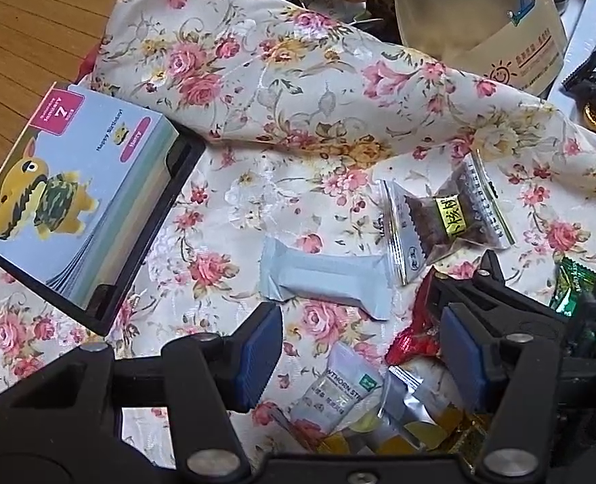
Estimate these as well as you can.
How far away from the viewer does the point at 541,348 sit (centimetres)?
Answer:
Roughly 8.8 cm.
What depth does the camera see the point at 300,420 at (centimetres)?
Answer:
Roughly 27.3 cm.
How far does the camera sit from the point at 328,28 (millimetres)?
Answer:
Roughly 289 mm.
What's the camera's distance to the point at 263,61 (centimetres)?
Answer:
Roughly 29.9 cm.
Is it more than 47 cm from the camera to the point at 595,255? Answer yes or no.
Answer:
No.
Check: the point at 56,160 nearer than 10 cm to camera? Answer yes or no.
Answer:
No.
